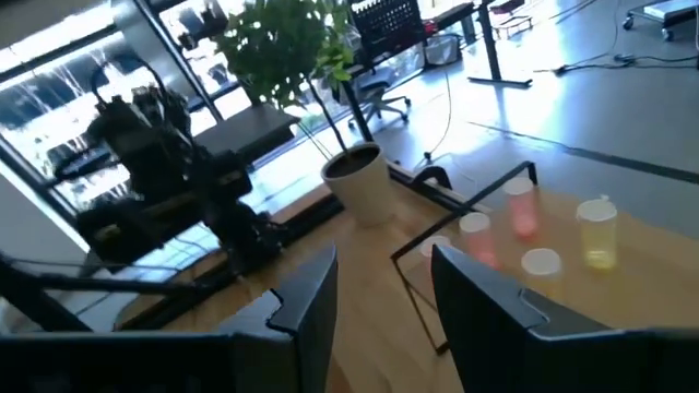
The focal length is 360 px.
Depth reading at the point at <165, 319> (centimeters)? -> 76.0 centimetres
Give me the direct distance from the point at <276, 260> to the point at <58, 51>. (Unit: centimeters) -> 363.5 centimetres
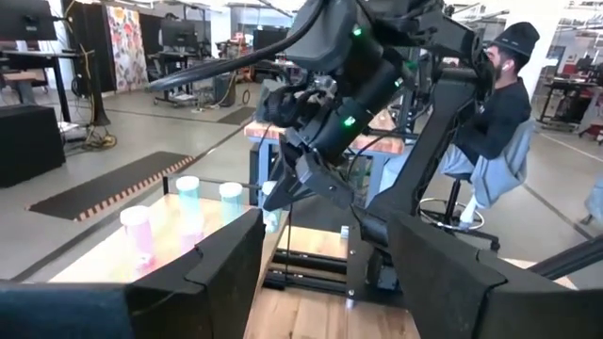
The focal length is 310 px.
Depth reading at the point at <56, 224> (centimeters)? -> 203.9 centimetres
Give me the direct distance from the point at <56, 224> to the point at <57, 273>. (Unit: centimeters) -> 56.1 centimetres
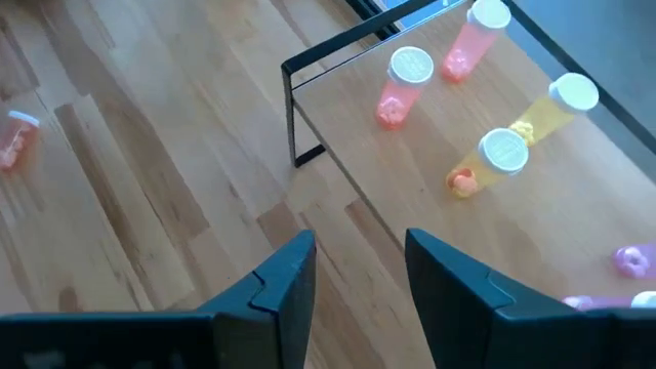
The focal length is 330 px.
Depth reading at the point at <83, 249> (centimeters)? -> 35.1 centimetres
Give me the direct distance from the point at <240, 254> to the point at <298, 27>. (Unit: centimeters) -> 32.5 centimetres
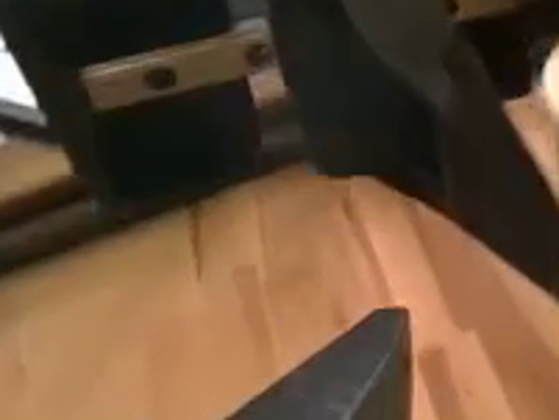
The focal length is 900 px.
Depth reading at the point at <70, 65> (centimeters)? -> 19.2 centimetres
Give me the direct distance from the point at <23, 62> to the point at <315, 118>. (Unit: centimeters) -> 5.7 centimetres
